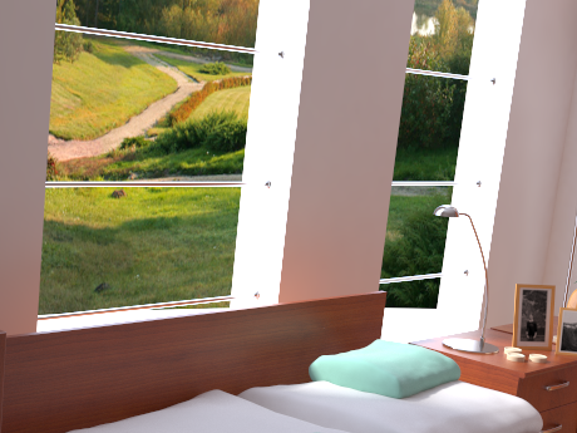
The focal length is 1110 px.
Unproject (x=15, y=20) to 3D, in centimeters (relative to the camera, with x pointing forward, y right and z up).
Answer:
(246, -60, 43)

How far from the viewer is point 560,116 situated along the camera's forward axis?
4453mm

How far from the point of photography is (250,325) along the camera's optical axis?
2.83m

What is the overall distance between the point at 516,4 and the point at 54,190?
223cm

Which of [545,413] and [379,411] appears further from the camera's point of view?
[545,413]

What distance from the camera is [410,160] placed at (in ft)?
20.4

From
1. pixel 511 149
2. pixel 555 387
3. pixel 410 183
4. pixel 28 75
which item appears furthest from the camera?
pixel 511 149

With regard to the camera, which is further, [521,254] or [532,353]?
[521,254]

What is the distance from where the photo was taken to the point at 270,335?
2.90 metres

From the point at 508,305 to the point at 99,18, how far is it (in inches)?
89.2

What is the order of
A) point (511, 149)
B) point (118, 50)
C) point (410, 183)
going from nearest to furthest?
point (410, 183) < point (511, 149) < point (118, 50)

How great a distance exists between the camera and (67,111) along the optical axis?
512cm

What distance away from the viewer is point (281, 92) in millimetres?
3283

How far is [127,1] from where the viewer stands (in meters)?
5.24

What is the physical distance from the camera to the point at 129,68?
5293 millimetres

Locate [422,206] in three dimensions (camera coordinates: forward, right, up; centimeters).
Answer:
(628, 74, 5)

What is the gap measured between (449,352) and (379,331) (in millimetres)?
221

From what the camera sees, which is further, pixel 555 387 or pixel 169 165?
pixel 169 165

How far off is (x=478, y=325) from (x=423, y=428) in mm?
1765

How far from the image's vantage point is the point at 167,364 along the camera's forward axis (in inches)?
103

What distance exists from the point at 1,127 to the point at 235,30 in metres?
3.23

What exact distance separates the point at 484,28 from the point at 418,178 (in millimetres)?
2087

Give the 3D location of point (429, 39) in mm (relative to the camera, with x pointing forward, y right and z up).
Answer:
(6150, 748, 939)
